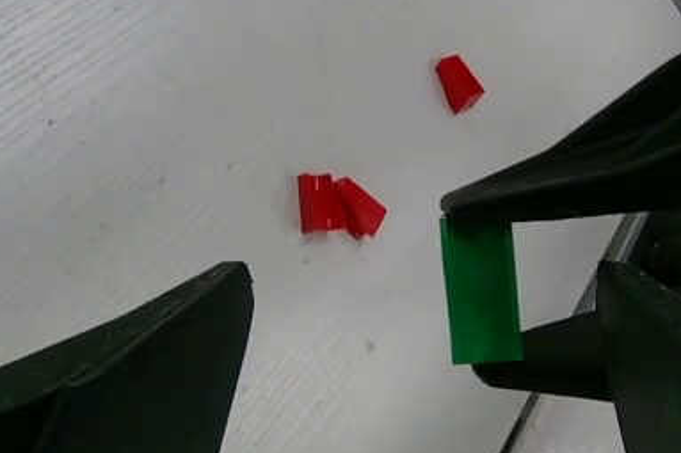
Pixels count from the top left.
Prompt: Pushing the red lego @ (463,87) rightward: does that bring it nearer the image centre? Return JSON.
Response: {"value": "no"}

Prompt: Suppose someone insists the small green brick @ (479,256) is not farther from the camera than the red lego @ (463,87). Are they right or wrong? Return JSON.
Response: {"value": "right"}

